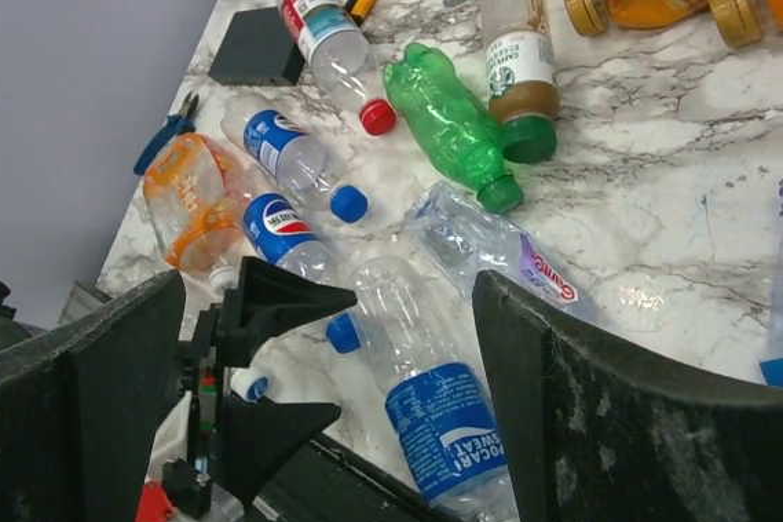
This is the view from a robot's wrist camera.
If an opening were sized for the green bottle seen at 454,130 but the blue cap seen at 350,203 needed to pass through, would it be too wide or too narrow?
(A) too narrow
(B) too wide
B
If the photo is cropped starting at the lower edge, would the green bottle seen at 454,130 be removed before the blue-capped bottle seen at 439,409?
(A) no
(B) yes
A
